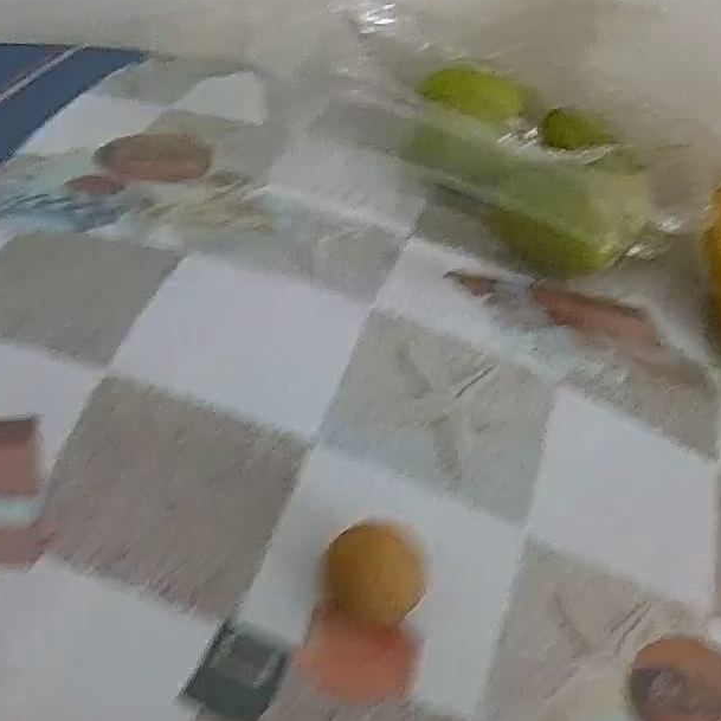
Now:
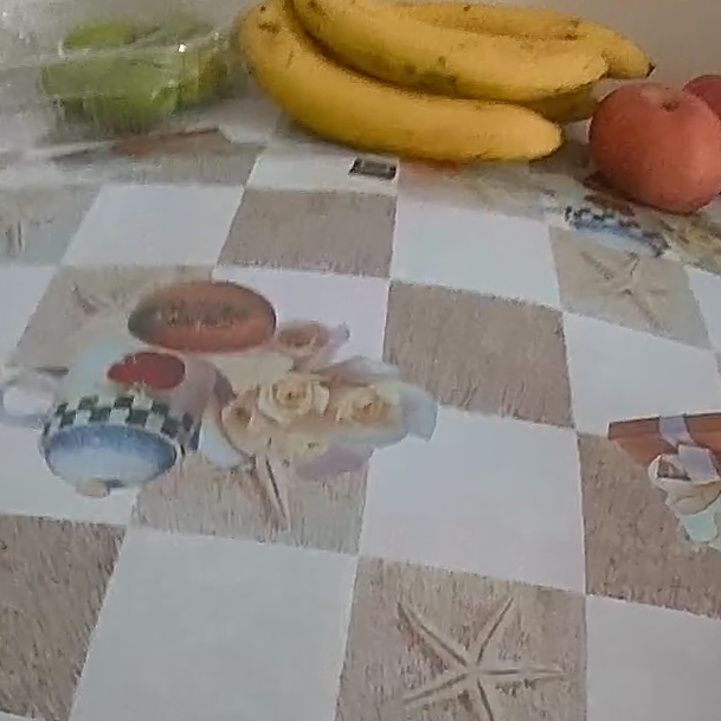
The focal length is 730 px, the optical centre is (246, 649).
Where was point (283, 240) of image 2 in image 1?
out of view
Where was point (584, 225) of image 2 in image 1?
out of view
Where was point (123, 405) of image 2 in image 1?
out of view
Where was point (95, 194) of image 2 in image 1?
[551, 401]
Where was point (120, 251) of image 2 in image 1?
[601, 537]
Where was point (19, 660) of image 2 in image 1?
out of view
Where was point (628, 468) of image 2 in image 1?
out of view
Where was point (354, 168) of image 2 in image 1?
out of view
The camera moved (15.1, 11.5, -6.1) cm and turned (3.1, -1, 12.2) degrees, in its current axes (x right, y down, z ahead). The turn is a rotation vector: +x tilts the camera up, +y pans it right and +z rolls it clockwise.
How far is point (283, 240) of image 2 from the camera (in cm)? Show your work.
Same point in image 1: out of view, so can't triangulate
Estimated depth ≈ 25.3 cm
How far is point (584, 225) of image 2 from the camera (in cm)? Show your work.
Same point in image 1: out of view, so can't triangulate
Estimated depth ≈ 25.5 cm
